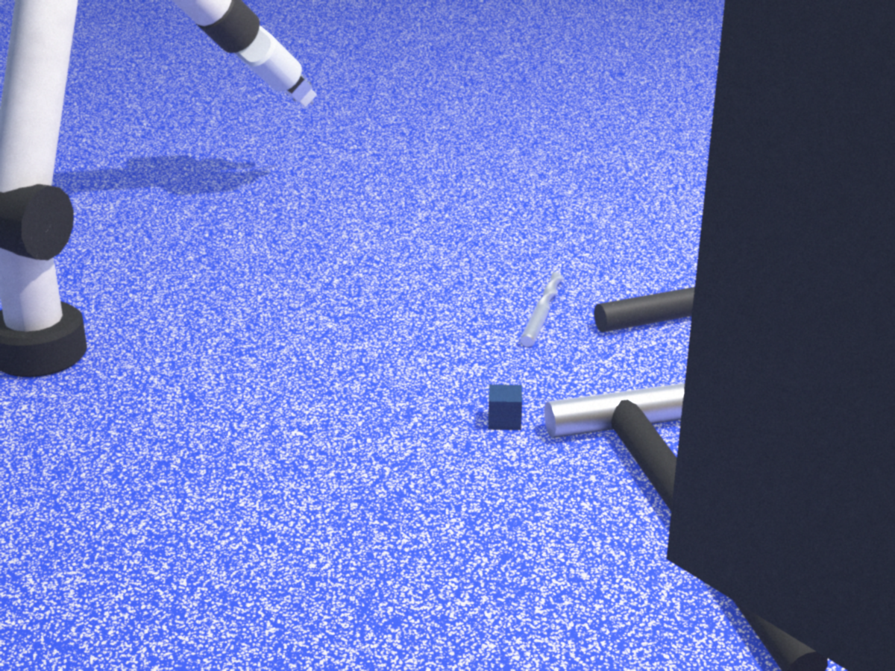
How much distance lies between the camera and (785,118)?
540mm

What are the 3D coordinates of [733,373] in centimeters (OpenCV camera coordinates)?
(13.4, 1.8, 60.7)

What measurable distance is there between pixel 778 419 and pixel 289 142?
39.39 inches

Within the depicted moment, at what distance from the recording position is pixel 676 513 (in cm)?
66.7

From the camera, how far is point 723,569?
65.4 cm

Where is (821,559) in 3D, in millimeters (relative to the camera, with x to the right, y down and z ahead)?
(173, 104, 601)

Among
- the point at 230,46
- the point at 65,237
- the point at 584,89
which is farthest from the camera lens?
the point at 584,89

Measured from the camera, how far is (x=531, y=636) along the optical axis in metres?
0.761

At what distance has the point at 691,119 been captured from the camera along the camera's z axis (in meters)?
1.578

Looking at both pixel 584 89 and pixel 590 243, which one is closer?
pixel 590 243

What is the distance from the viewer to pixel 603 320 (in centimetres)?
108.4

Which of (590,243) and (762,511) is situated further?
(590,243)

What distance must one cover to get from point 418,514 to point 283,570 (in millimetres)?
103

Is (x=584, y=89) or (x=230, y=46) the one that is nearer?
(x=230, y=46)

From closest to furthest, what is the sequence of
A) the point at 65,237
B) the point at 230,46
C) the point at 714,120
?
the point at 714,120 < the point at 65,237 < the point at 230,46

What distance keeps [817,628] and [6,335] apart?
0.668m

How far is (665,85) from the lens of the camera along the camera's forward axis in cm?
169.9

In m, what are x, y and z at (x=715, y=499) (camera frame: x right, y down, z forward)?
(0.133, 0.081, 0.642)

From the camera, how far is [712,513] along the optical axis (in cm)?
64.7

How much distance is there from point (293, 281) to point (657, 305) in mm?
329

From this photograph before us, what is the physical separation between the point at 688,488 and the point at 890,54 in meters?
0.248

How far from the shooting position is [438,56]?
181.2cm

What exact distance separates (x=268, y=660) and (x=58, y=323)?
0.404m
